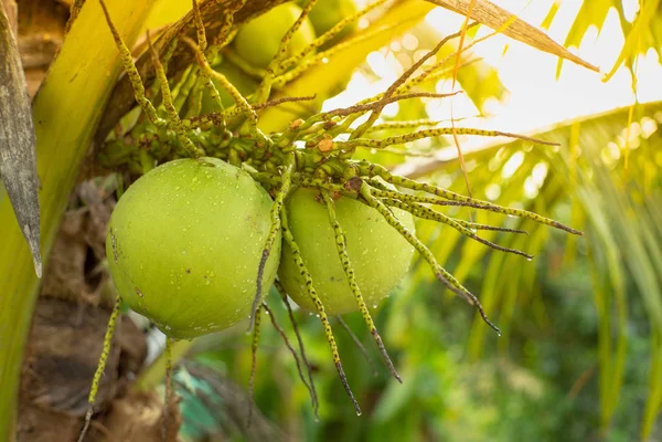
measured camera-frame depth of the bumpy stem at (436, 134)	99.6 cm
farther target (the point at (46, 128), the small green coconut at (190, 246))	the point at (46, 128)
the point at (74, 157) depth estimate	115.1 cm
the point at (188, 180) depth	100.0 cm
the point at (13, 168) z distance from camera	101.1 cm
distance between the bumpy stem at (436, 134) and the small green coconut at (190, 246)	26.8 cm
